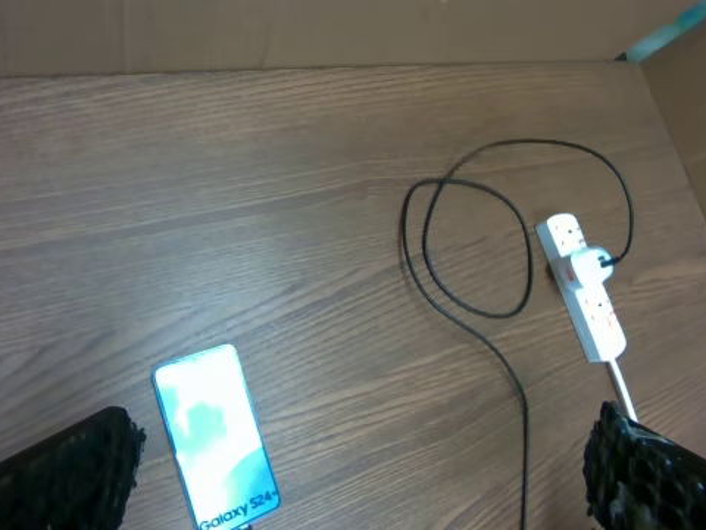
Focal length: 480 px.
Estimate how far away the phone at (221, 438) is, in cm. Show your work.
True size ≈ 7.4 cm
Edge pixels: (174, 453), (257, 428)
Size in the image = √((257 - 174)² + (453 - 428)²) = 87 px
Depth = focal length · true size / size in the image = 480 · 7.4 / 87 = 40.8 cm
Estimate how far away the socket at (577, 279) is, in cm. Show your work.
True size ≈ 21.0 cm
Edge pixels: (552, 217), (611, 360)
Size in the image = √((611 - 552)² + (360 - 217)²) = 155 px
Depth = focal length · true size / size in the image = 480 · 21.0 / 155 = 65.0 cm
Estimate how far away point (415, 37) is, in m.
0.608
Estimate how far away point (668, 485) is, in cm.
7.4
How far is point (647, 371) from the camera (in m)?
0.709
